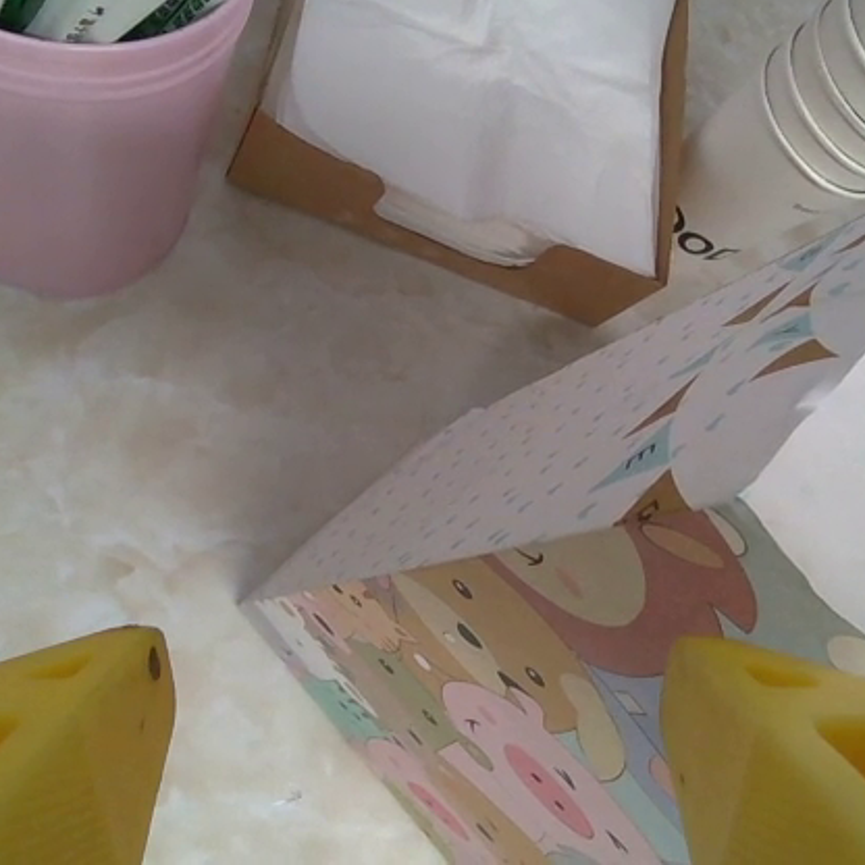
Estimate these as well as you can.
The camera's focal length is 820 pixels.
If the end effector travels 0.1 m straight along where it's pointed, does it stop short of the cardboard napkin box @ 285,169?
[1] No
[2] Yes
[2] Yes
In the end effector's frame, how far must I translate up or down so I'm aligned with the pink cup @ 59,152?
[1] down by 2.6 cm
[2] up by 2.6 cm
[2] up by 2.6 cm
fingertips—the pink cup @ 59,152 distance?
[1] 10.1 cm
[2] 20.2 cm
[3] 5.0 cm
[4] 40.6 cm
[2] 20.2 cm
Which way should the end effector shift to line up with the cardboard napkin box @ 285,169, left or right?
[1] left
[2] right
[1] left
